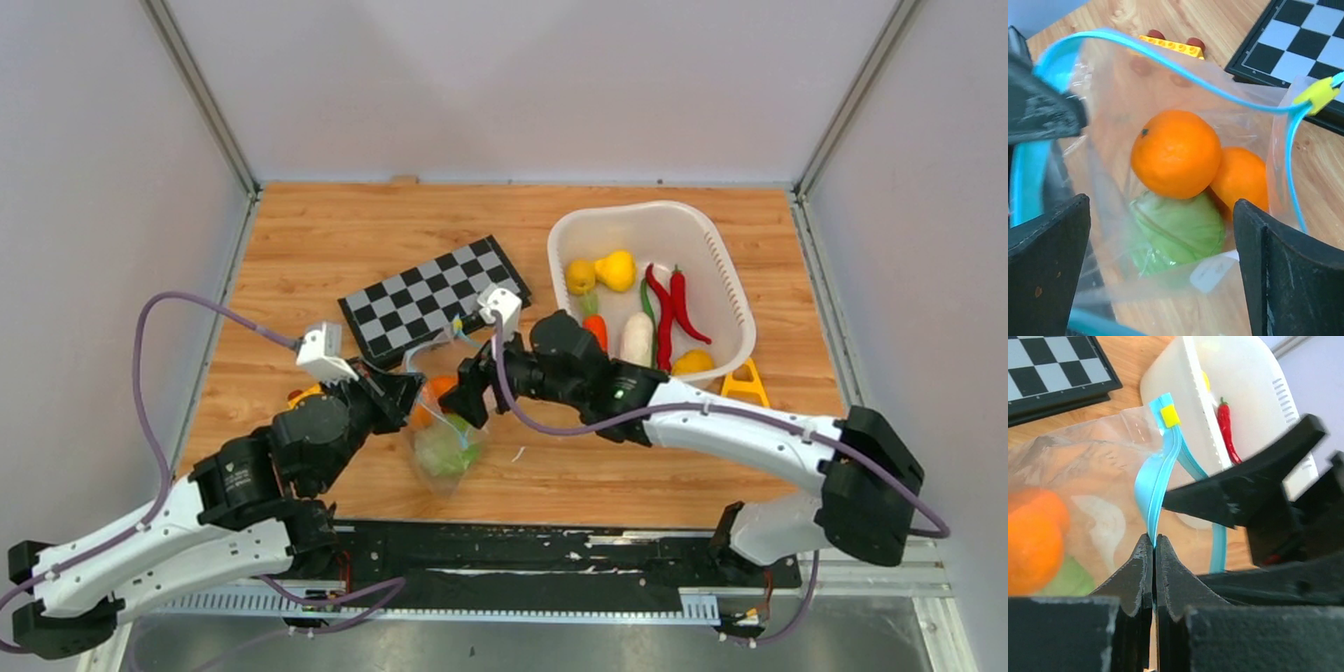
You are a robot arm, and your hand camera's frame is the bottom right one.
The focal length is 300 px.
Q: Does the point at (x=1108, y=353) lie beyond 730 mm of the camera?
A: no
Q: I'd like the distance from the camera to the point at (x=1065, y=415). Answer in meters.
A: 0.409 m
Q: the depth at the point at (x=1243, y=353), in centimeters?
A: 58.0 cm
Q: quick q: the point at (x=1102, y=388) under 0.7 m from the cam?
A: yes
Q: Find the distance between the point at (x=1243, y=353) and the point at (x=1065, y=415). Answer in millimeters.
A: 366 mm
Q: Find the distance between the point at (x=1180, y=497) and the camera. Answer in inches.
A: 8.7 in
